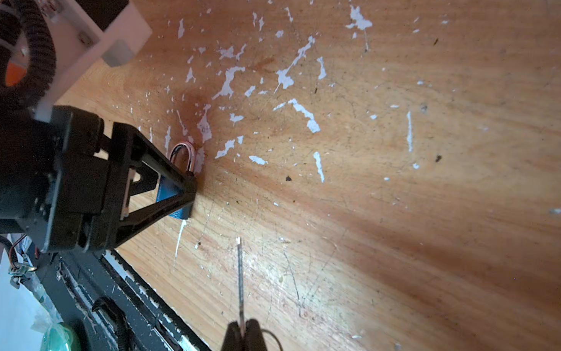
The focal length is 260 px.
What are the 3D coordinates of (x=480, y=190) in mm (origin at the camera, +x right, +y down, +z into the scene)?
(92, 7, 135)

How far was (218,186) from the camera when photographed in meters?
0.204

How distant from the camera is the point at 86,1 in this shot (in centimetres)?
12.9

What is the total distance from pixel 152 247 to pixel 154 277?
26 mm

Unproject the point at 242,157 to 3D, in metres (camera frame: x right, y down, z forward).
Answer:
(-0.031, -0.012, 0.197)

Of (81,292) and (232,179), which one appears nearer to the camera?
(232,179)

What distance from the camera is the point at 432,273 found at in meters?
0.137

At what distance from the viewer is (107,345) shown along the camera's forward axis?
236mm

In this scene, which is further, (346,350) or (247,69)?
(247,69)

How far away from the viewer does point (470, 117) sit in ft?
0.465

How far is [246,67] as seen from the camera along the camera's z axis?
20.9 cm

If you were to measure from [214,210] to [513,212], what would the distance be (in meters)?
0.172

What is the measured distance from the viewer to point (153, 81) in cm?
26.4

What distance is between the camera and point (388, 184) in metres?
0.152

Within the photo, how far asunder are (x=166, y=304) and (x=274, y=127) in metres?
0.173

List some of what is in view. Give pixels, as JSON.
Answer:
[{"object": "key", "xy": [241, 283]}]

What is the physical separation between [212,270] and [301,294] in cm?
7.4

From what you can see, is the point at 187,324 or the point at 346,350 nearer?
the point at 346,350
